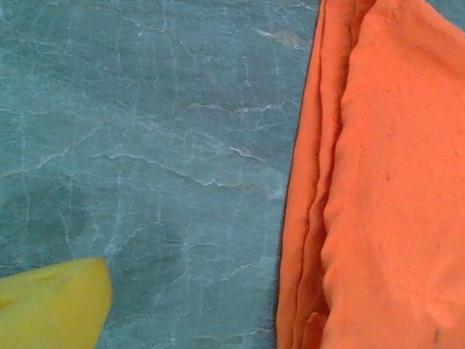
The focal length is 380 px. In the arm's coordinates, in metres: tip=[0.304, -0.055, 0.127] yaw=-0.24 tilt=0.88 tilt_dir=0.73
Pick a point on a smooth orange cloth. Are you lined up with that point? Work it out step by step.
Smooth orange cloth: at (439, 153)
Spot straight below the gripper: (165, 243)
Gap right in the picture: about 0.203 m
Gap up in the picture: about 0.061 m
Picture right, in the arm's axes = (cos(yaw), sin(yaw)) = (cos(-0.24), sin(-0.24)) = (0.971, -0.238)
Picture up, in the arm's axes = (-sin(yaw), cos(yaw)) = (0.238, 0.971)
Move = gap right * picture right + gap up * picture up = 0.203 * (0.971, -0.238) + 0.061 * (0.238, 0.971) = (0.212, 0.011) m
Goal = tip + move = (0.304, -0.055) + (0.212, 0.011) = (0.516, -0.044) m
Distance to move = sqrt(0.212^2 + 0.011^2) = 0.212 m
Lined up (within 0.02 m)? 0.212 >= 0.02, so no
